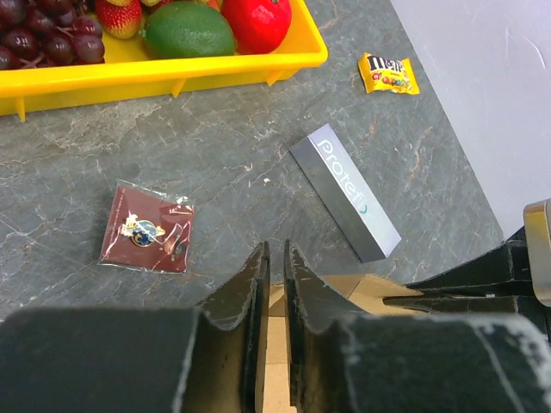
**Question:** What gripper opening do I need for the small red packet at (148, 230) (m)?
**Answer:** Close to 0.067 m.

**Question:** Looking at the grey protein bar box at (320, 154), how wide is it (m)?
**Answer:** I'd say 0.054 m.

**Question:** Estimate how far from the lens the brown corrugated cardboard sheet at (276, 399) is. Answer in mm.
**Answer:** Around 285 mm.

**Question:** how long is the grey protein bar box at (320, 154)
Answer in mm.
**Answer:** 165 mm, roughly.

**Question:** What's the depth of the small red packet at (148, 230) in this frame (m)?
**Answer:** 0.275 m from the camera.

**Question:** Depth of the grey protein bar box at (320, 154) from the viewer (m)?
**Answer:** 0.376 m or so.

